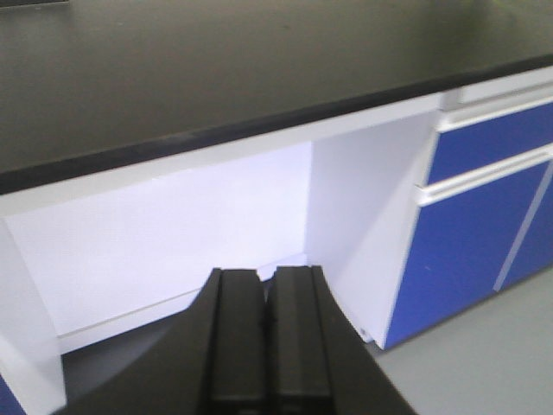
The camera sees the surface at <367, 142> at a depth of 84.9 centimetres.
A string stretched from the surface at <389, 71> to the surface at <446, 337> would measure 81.5 centimetres.
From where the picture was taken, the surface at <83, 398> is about 6.7 centimetres away.
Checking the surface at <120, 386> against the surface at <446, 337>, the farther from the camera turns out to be the surface at <446, 337>.
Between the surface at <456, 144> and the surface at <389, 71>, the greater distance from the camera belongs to the surface at <456, 144>.
